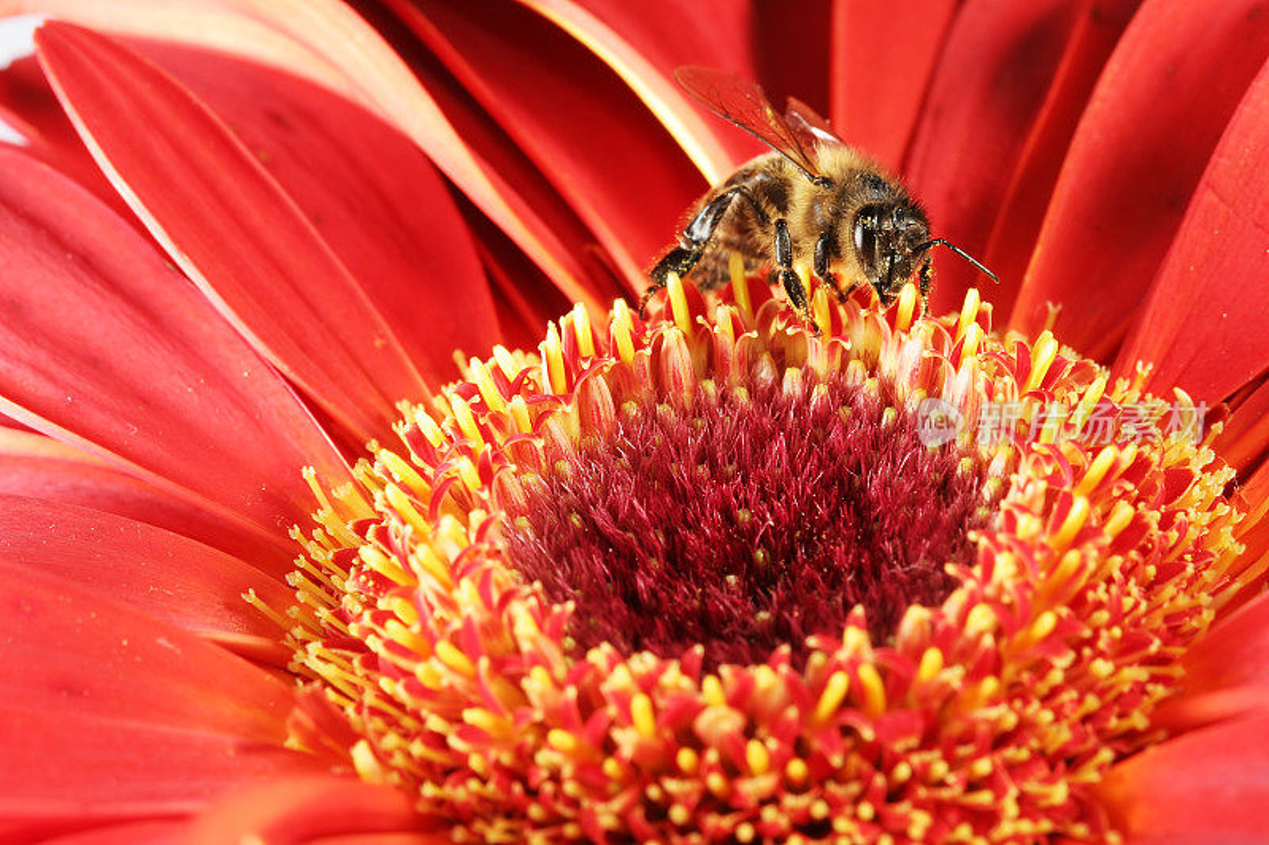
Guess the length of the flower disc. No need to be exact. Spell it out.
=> three centimetres
